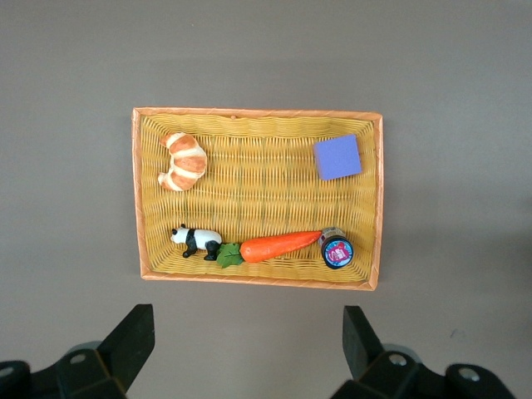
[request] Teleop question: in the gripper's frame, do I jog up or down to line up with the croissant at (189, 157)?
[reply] Shift up.
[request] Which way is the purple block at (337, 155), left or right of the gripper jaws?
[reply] It's right for the purple block at (337, 155).
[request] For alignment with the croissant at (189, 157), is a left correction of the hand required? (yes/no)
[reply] yes
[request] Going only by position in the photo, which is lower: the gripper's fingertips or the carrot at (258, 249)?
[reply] The gripper's fingertips are lower in the photo.
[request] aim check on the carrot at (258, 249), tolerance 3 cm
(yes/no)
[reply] no
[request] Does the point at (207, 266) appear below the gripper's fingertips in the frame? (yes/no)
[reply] No.
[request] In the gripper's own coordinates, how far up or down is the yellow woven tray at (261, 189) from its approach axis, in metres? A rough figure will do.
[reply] Go 0.05 m up.
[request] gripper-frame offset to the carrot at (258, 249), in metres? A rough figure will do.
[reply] Move the gripper 0.01 m left, 0.05 m down and 0.39 m forward.
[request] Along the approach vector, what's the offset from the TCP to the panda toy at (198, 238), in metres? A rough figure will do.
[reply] Approximately 0.39 m.
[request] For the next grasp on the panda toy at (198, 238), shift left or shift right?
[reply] Left, as far as I can tell.
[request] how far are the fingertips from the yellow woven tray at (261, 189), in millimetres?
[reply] About 418 mm.
